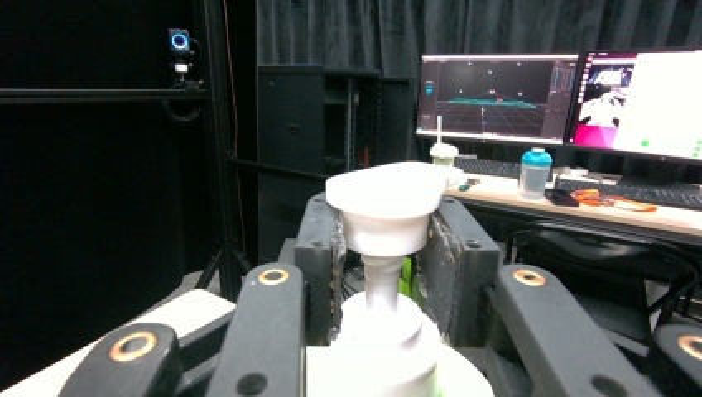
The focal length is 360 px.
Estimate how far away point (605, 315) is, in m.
1.088
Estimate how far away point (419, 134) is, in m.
1.649
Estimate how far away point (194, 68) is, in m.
1.465
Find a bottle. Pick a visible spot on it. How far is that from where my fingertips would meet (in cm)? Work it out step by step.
Where the fingertips would meet: at (378, 219), depth ≈ 11.2 cm
Bottle: at (537, 161), depth ≈ 111.9 cm
Ahead = object depth − fingertip depth = 111.9 − 11.2 = 100.7 cm
Right of the fingertips ≈ 57.5 cm
Down from the fingertips ≈ -12.2 cm
Total distance = √(ahead² + right² + down²) = √(100.7² + 57.5² + (-12.2)²) = 116.6 cm
